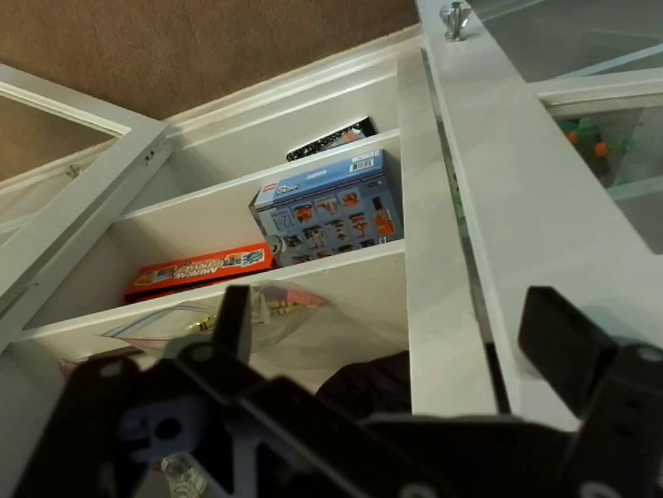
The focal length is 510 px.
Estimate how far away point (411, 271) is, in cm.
39.1
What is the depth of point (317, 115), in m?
1.018
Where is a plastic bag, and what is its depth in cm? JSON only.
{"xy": [284, 305], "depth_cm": 50.0}
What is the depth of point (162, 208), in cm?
83.5
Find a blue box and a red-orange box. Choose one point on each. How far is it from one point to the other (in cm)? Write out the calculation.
Blue box: at (324, 211), depth ≈ 71.6 cm
Red-orange box: at (164, 279), depth ≈ 84.9 cm
Difference across the image ≈ 27.8 cm
Depth difference = 84.9 - 71.6 = 13.3 cm
Total distance = √(difference across the image² + depth difference²) = √(27.8² + 13.3²) = 30.8 cm
